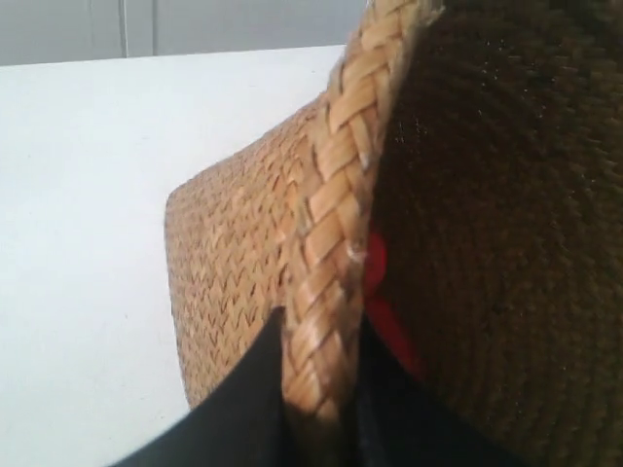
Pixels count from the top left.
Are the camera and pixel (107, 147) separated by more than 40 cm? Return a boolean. True
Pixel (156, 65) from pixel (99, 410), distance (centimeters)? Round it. Approximately 46 cm.
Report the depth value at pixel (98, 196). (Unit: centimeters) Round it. Maybe 49 cm.
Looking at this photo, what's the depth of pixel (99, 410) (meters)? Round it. 0.35 m.
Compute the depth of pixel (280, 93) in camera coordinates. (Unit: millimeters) It's roughly 672 mm from the lens.
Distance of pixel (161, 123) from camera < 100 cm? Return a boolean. True
